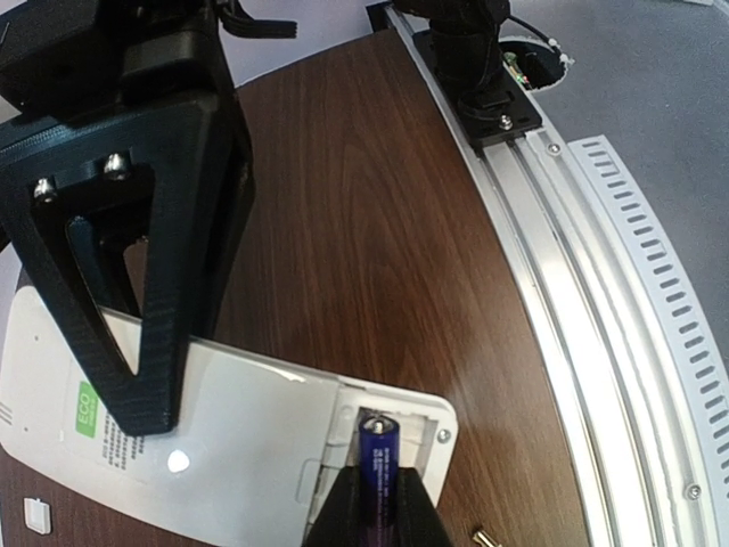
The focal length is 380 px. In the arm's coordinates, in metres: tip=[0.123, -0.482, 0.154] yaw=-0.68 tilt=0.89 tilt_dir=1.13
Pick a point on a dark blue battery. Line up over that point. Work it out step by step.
Dark blue battery: pixel (378, 432)
Going straight down, the gripper lands at: (378, 483)
Error right in the image ~ 0.004 m
Error up in the image ~ 0.014 m
Image right, in the arm's axes = (cos(yaw), sin(yaw)) = (cos(-0.68), sin(-0.68)) = (0.778, -0.629)
Image up, in the arm's axes = (-sin(yaw), cos(yaw)) = (0.629, 0.778)
Move = error right * image right + error up * image up = 0.004 * (0.778, -0.629) + 0.014 * (0.629, 0.778) = (0.012, 0.008) m
New position = tip + move = (0.123, -0.482) + (0.012, 0.008) = (0.135, -0.474) m
Length of the move = sqrt(0.012**2 + 0.008**2) = 0.014 m
Lined up to begin with (within 0.02 m)? 0.014 < 0.02, so yes
